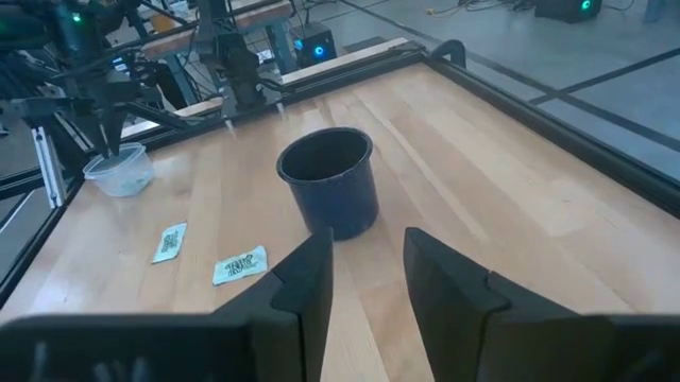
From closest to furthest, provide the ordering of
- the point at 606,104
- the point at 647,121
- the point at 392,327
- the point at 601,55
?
the point at 392,327 < the point at 647,121 < the point at 606,104 < the point at 601,55

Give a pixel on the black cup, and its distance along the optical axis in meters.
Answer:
(330, 181), 0.321 meters

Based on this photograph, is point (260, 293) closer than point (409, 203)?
Yes

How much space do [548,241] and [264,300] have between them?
1.084 ft

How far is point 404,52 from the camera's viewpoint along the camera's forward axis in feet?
2.436

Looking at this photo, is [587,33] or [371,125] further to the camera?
[587,33]

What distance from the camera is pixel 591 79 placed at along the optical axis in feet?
7.264

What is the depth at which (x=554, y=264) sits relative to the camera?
296 millimetres

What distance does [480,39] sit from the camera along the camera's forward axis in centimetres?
318.6

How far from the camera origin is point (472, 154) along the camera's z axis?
44.4 centimetres

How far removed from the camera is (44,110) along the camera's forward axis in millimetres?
448

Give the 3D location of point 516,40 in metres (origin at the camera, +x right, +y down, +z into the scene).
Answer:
(1.560, -1.311, 2.991)

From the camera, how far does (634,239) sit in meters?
0.297

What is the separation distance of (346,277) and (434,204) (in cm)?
13.2

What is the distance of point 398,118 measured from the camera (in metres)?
0.560

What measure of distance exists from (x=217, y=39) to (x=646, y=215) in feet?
2.115

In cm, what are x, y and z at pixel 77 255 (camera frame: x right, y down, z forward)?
(-36.1, 8.9, 47.1)

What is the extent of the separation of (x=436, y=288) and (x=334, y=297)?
0.255 m
